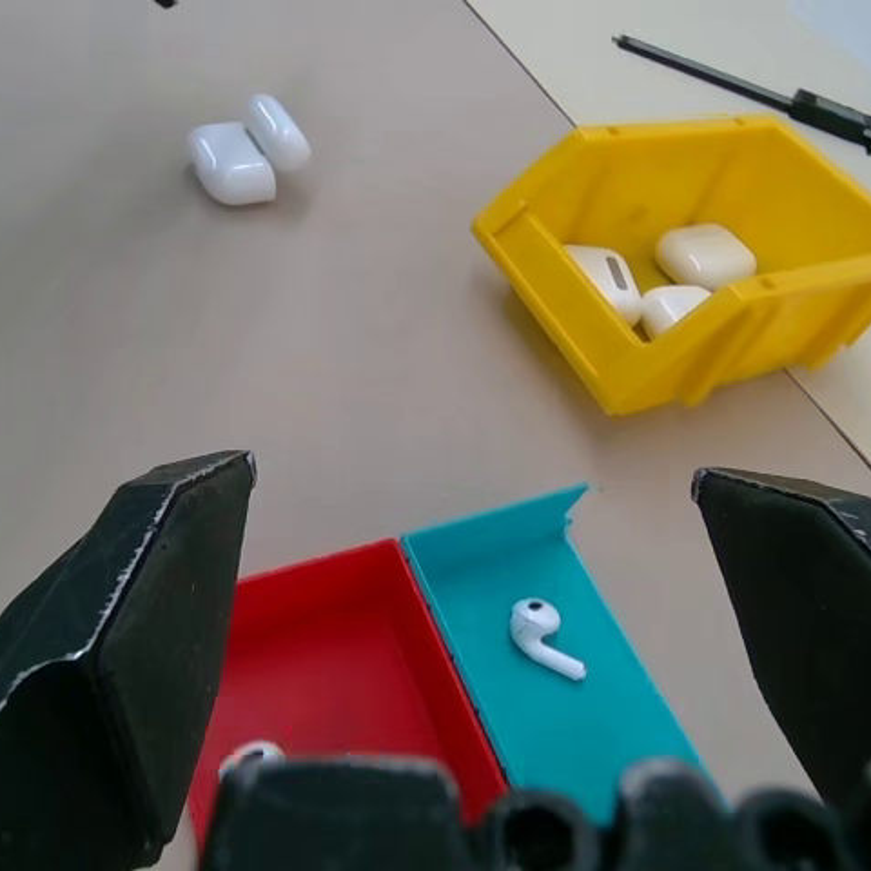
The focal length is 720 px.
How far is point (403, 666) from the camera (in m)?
0.223
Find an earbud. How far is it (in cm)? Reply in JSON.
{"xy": [536, 617], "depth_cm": 23.4}
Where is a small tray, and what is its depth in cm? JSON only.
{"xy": [338, 666], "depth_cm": 22.0}
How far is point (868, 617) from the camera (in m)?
0.066
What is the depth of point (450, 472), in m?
0.280
